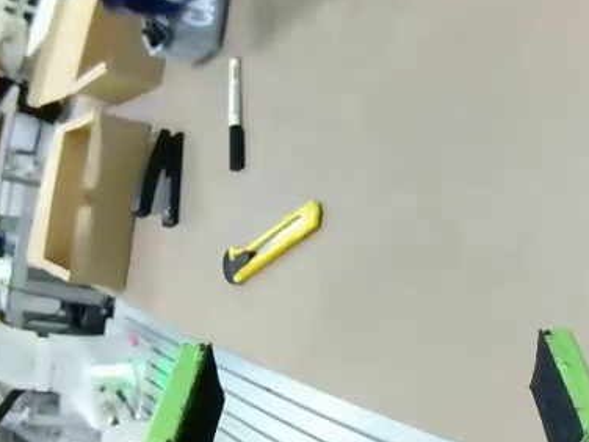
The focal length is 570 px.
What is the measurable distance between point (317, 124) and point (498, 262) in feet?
0.726

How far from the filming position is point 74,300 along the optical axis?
2.557 m

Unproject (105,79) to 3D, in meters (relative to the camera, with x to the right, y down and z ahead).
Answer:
(-0.280, -0.206, 0.792)

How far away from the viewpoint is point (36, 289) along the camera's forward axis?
2406mm

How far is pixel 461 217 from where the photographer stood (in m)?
0.355

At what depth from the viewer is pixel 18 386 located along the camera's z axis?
0.937 m

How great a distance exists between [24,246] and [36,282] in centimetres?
18.0

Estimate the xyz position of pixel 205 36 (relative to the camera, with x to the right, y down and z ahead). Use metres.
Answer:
(-0.109, -0.220, 0.658)

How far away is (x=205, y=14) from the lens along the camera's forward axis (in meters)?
0.661

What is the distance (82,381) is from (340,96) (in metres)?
0.796

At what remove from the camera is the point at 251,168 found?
0.567 meters

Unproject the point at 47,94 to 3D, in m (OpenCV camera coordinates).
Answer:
(-0.478, -0.238, 1.010)

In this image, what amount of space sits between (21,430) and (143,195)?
2.315 meters

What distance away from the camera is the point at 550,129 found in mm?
312

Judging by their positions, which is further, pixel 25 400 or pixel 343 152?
pixel 25 400

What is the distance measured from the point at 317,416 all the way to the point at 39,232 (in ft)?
1.955

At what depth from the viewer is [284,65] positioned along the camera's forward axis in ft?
1.808

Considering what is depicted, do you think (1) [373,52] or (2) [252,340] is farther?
(2) [252,340]

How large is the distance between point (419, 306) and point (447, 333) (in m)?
0.030

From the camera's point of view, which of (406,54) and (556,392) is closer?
(556,392)

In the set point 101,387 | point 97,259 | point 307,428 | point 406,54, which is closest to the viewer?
point 406,54

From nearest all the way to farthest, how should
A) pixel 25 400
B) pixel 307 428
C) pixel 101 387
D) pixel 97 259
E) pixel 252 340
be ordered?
pixel 252 340 → pixel 307 428 → pixel 97 259 → pixel 101 387 → pixel 25 400

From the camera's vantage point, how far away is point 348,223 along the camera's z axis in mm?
441
